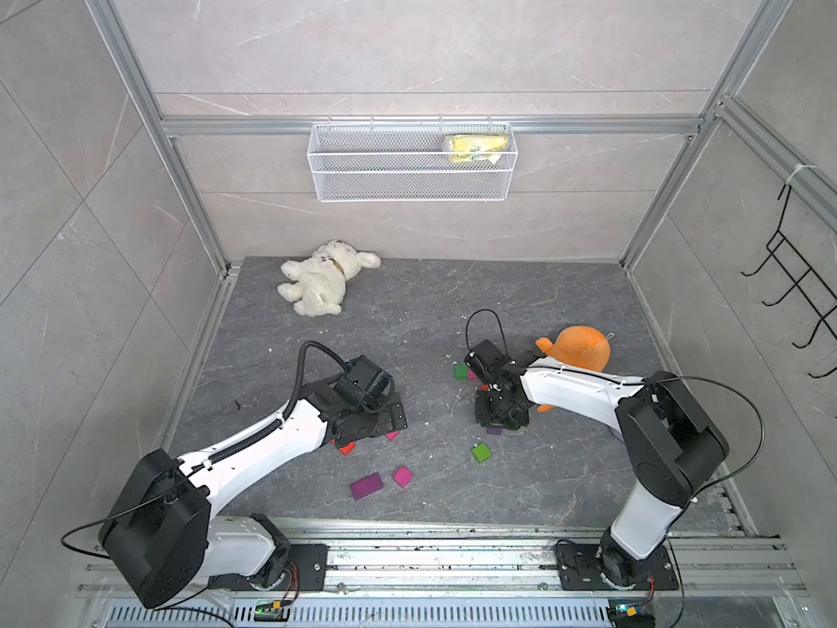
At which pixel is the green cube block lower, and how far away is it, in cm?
(482, 453), 87.7 cm
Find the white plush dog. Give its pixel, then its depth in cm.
(317, 290), 104.4 cm
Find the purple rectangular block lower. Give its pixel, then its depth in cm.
(364, 487), 83.7 cm
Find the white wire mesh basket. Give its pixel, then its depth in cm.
(440, 162), 91.5 cm
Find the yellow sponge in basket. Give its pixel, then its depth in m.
(461, 148), 0.870 m
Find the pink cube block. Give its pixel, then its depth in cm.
(403, 476), 84.8 cm
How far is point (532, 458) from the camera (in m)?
0.876
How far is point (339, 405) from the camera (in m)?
0.599
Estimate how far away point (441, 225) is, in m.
1.174
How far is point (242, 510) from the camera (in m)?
0.820
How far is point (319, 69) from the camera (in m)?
0.862
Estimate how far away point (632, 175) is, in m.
1.056
